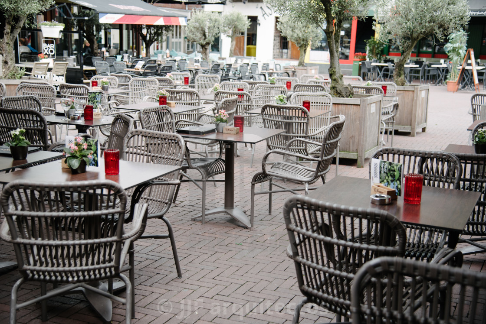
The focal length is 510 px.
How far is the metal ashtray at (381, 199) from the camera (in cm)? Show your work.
Endpoints: (370, 198), (390, 200)
Real size: about 11.2 cm
Size in the image = sqrt((390 - 370)^2 + (200 - 198)^2) = 20 px
Distance = focal length * real size / size in the image = 510 * 11.2 / 20 = 285.6 cm
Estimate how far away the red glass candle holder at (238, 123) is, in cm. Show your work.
Endpoints: (240, 115), (240, 132)
Real size: about 15.8 cm
Size in the image = 132 - 115 = 17 px
Distance = focal length * real size / size in the image = 510 * 15.8 / 17 = 474.0 cm
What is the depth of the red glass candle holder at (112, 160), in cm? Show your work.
Endpoints: (111, 148), (111, 175)
Real size: about 15.6 cm
Size in the image = 175 - 148 = 27 px
Distance = focal length * real size / size in the image = 510 * 15.6 / 27 = 294.7 cm
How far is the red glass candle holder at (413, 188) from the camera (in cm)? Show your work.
Endpoints: (414, 173), (412, 203)
Real size: about 16.4 cm
Size in the image = sqrt((414 - 412)^2 + (203 - 173)^2) = 30 px
Distance = focal length * real size / size in the image = 510 * 16.4 / 30 = 278.8 cm
